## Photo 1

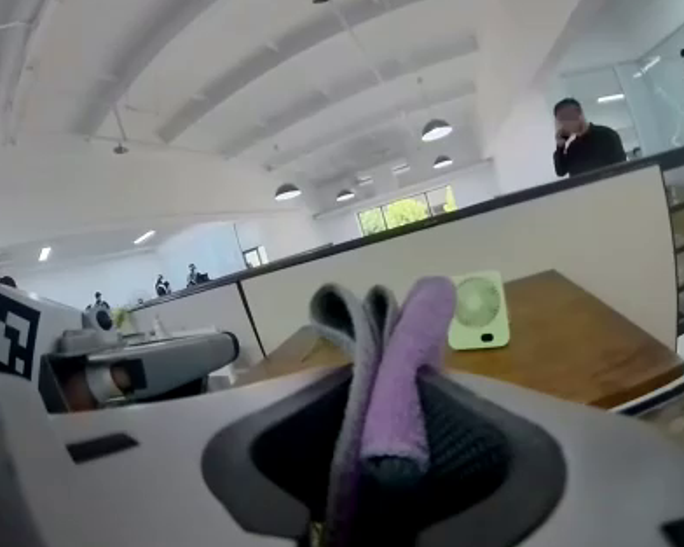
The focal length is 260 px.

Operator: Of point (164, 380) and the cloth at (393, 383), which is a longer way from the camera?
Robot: point (164, 380)
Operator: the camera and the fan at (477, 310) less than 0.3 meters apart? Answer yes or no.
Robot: no
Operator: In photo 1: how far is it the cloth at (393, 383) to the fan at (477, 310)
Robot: 0.5 meters
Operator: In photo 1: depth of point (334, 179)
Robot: 6.4 meters
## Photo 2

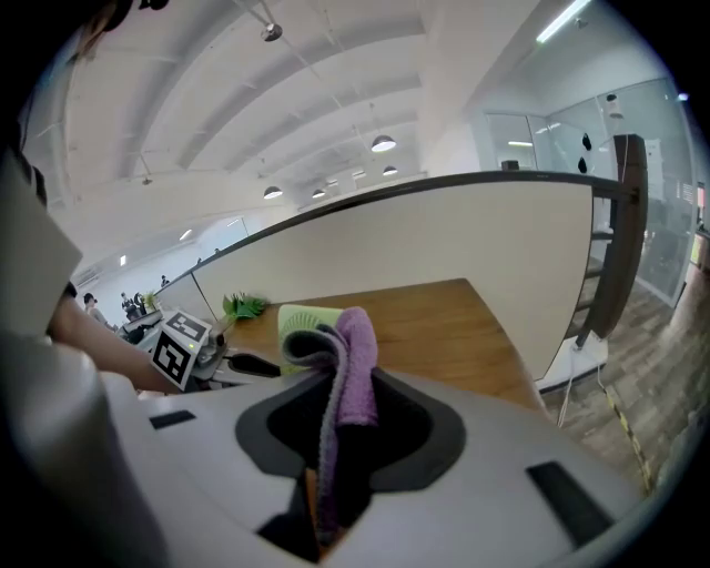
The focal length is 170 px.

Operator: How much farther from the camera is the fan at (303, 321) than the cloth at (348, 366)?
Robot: 0.1 meters
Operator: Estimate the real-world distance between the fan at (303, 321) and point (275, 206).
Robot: 6.7 meters
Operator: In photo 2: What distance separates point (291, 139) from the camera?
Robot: 3.3 meters
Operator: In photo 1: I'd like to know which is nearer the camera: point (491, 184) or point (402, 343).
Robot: point (402, 343)
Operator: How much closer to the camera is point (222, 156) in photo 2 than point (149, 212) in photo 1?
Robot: 1.4 meters
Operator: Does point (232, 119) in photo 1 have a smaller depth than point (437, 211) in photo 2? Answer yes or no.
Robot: no
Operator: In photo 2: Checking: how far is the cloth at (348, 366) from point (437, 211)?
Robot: 0.4 meters
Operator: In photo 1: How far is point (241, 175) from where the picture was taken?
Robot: 5.7 meters
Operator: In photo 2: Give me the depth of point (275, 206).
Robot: 5.5 meters
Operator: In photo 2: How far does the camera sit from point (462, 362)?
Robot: 0.2 meters
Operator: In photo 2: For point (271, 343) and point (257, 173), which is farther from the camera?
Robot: point (257, 173)
